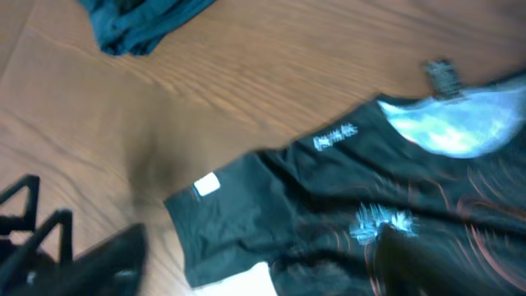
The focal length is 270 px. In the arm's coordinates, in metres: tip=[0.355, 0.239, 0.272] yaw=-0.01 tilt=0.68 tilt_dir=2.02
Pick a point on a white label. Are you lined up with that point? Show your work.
White label: at (207, 184)
Where the gripper would land if it went straight down: (330, 207)
Gap right in the image ≈ -0.185 m
Gap up in the image ≈ 0.030 m
Image right, in the arm's axes = (cos(yaw), sin(yaw)) = (cos(-0.01), sin(-0.01)) = (1.000, -0.010)
Image up, in the arm's axes = (-sin(yaw), cos(yaw)) = (0.010, 1.000)
Move = gap right × image right + gap up × image up = -0.185 × (1.000, -0.010) + 0.030 × (0.010, 1.000) = (-0.185, 0.032) m
New position = tip + move = (0.355, 0.239) + (-0.185, 0.032) = (0.170, 0.271) m
Length of the move = √((-0.185)² + 0.032²) = 0.188 m
Lined up (within 0.02 m)? 0.188 ≥ 0.02, so no
